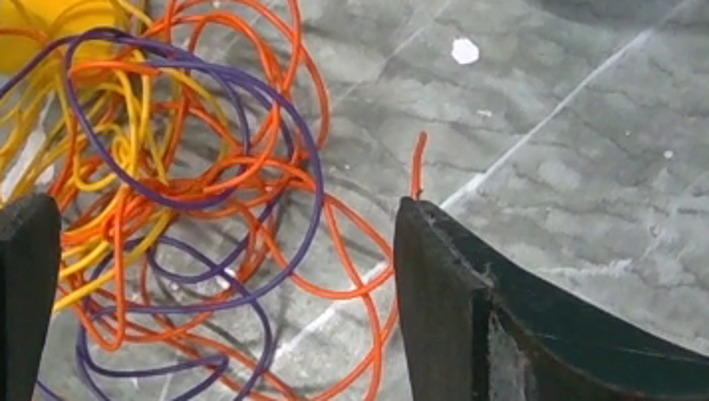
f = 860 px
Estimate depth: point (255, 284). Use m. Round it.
0.25
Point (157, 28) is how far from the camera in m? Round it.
0.24
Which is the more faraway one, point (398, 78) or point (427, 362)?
point (398, 78)
